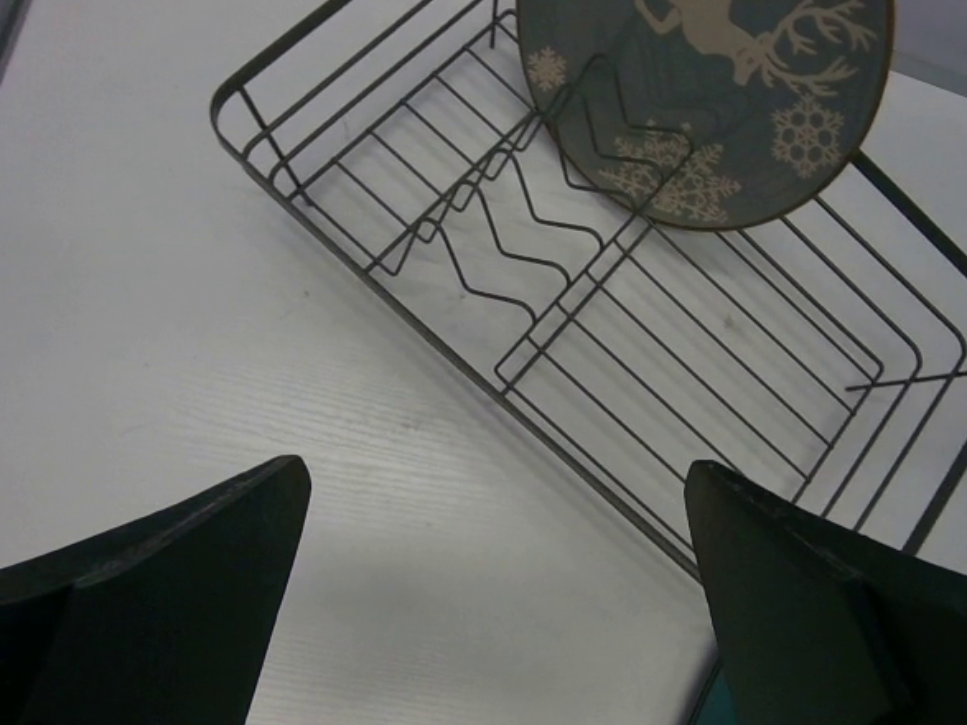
forward gripper travel left to the rack at <829, 351>: 0.237 m
required lateral move for the rack at <829, 351>: Right
fingertips to the plate at <709, 106>: 0.298 m
